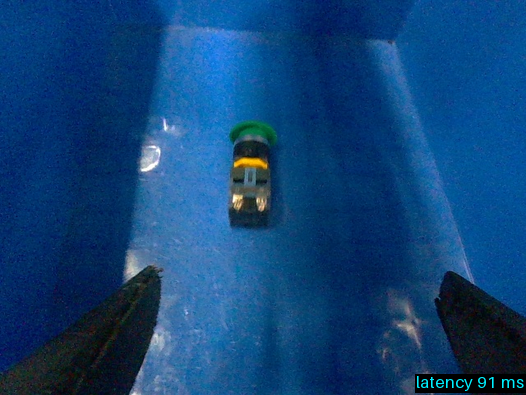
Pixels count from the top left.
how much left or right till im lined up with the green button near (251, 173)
25 mm to the left
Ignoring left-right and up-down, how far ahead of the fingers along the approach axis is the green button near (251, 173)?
147 mm
